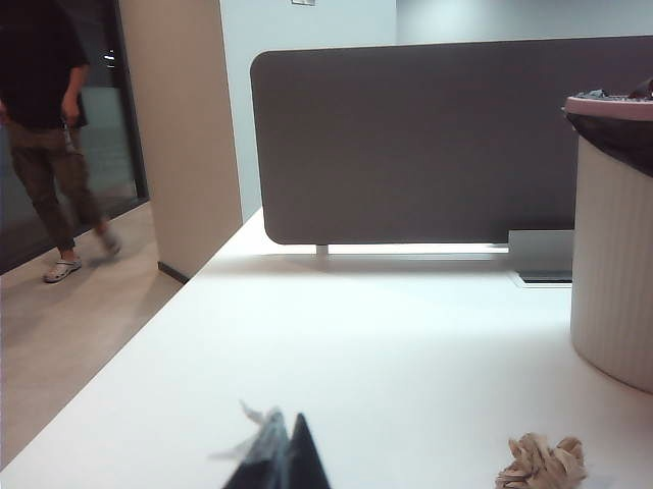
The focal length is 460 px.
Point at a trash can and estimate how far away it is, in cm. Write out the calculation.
Position in the image: (614, 266)
Opposite edges: (608, 100), (608, 375)
Size in the image = 375 - 100 = 275 px
Physical size ≈ 26.3 cm
Depth = focal length · physical size / size in the image = 460 · 26.3 / 275 = 44.0 cm
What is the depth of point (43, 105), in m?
2.449
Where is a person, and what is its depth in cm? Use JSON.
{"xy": [52, 132], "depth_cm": 252.3}
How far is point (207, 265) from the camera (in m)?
0.825
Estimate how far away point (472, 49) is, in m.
0.704
